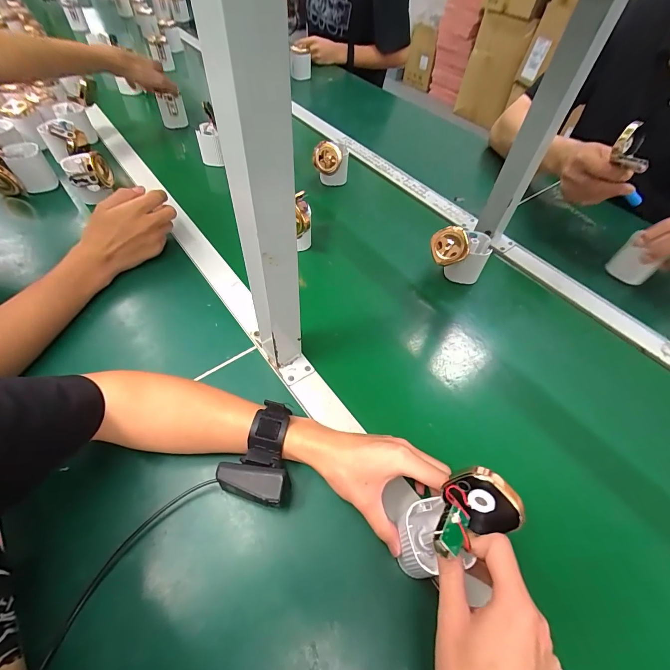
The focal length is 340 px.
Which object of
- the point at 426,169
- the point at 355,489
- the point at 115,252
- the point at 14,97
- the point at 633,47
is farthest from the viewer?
the point at 426,169

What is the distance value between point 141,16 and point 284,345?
5.453 feet

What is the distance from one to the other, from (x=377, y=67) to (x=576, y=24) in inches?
41.02

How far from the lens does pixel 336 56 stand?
116.5 cm

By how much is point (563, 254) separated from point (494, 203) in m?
0.21

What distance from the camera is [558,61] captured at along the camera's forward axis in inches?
16.53

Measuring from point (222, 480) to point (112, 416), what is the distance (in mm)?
119

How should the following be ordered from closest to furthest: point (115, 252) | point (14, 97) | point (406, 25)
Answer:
point (115, 252), point (14, 97), point (406, 25)

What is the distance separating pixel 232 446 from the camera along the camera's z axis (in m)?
0.34

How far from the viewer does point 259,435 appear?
328mm

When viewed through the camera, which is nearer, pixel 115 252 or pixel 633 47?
pixel 115 252

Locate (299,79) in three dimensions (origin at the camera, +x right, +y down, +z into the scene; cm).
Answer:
(-11.3, -82.4, 109.4)

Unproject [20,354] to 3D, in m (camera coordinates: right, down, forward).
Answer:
(-0.407, 0.025, 0.439)

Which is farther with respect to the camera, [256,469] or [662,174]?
[662,174]

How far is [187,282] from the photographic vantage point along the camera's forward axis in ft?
1.70

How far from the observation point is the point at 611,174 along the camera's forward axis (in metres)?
0.52

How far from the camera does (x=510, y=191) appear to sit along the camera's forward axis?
0.54 m

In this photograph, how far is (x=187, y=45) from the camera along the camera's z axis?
142.9 centimetres

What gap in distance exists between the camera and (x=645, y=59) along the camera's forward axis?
0.65 meters

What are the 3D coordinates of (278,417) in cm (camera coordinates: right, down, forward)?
(-5.6, 8.2, 33.6)

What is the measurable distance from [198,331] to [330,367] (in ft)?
0.62

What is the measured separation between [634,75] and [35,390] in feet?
3.56

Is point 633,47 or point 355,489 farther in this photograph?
point 633,47
